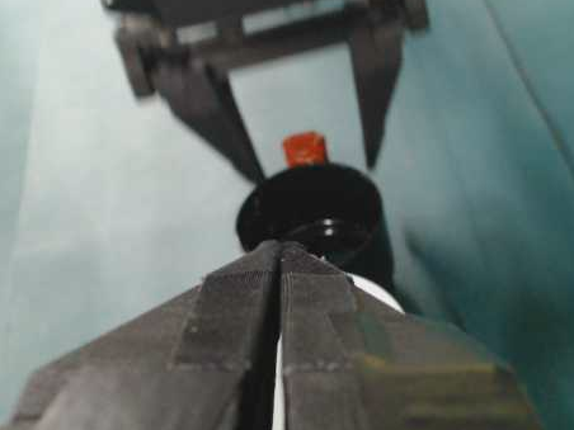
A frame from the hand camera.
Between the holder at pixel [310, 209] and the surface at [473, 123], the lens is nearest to the holder at pixel [310, 209].
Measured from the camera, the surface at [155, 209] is 50.4 centimeters away.
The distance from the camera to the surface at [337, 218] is 41.6 centimeters.
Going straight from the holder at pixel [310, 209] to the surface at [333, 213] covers 1.2 centimeters.
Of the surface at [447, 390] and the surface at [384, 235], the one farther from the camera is the surface at [384, 235].
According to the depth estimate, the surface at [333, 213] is 41.5 centimeters from the camera.
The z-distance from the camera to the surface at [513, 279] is 40.0 centimeters.
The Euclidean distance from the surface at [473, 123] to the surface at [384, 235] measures 13.9 centimeters.
